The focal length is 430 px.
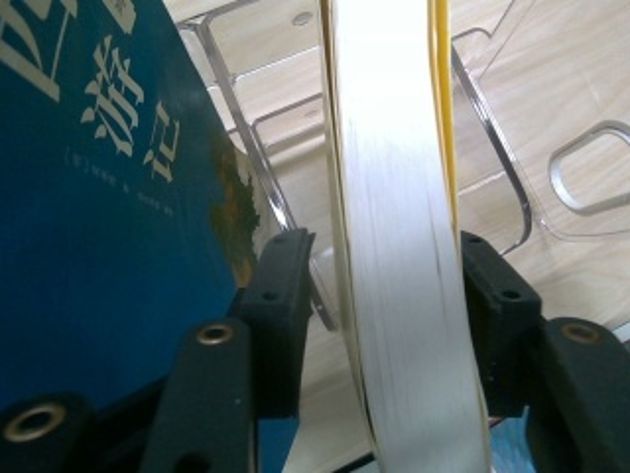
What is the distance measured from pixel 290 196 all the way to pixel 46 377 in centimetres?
22.8

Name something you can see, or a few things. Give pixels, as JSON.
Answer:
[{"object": "clear stand", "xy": [595, 148]}]

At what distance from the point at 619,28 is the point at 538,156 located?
0.123 meters

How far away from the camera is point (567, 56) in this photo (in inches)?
12.06

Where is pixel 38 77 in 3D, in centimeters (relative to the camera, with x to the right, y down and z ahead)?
(-5.1, -2.9, 8.0)

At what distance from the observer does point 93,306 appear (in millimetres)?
99

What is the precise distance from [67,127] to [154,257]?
5.1 centimetres

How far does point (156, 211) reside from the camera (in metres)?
0.136

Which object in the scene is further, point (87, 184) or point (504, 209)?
point (504, 209)

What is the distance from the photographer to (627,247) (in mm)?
290

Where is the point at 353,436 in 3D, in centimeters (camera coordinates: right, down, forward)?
(2.5, 12.9, 27.4)

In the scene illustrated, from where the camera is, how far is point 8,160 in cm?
7.4

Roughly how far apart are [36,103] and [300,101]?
231 millimetres

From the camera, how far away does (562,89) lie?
303 mm

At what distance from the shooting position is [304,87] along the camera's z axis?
0.298 metres

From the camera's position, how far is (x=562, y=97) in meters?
0.302

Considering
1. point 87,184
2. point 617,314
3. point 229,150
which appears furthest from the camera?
point 617,314

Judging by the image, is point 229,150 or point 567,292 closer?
point 229,150
